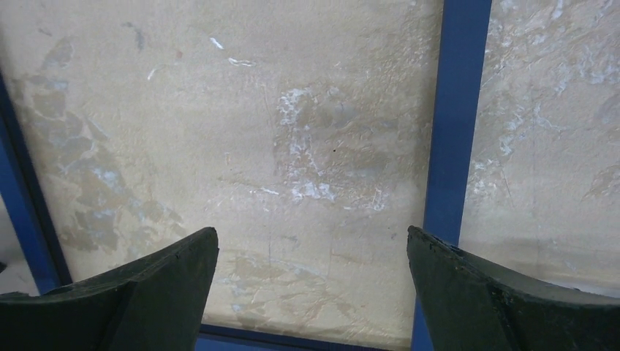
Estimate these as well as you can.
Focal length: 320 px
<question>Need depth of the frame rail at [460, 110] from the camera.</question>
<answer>Somewhere near 17 cm.</answer>
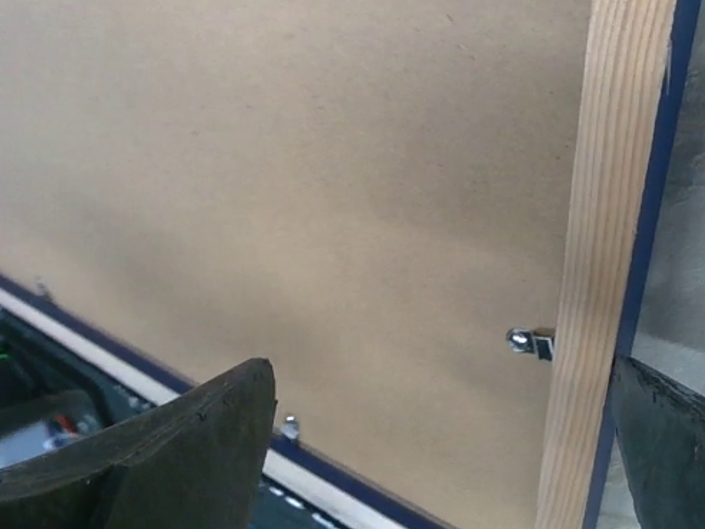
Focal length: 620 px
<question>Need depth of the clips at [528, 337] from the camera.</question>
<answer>Somewhere near 17 cm.</answer>
